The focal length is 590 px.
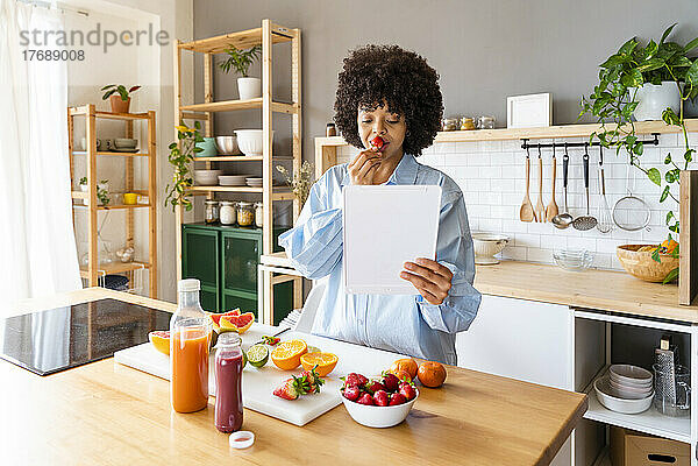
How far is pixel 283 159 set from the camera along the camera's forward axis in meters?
4.15

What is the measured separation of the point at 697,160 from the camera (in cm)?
286

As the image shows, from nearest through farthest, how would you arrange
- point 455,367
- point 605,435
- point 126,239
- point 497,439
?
point 497,439
point 455,367
point 605,435
point 126,239

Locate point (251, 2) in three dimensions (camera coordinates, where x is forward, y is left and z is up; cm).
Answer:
(454, 75, 178)

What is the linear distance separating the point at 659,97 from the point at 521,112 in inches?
26.9

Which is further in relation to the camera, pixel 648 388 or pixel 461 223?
pixel 648 388

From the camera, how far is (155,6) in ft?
15.1

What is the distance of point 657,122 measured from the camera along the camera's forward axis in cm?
271

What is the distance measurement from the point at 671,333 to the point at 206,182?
326cm

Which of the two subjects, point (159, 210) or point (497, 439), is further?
point (159, 210)

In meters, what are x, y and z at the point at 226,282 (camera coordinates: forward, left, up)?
(4.35, 0.91, -0.37)

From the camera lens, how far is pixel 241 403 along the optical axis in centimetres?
123

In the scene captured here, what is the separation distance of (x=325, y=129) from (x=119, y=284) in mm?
1935

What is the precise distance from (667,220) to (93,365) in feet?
8.00

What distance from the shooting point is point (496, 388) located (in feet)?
4.83

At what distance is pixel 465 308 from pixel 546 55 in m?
2.07

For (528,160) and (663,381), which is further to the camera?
(528,160)

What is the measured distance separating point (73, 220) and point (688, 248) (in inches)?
161

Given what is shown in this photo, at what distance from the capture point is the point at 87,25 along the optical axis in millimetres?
4500

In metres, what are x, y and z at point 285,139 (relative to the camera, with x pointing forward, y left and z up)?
(4.37, 0.47, 0.70)

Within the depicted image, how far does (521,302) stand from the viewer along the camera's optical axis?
8.80 feet

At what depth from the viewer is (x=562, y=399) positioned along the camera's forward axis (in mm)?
1406

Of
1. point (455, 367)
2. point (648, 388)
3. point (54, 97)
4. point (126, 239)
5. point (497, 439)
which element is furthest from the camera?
point (126, 239)
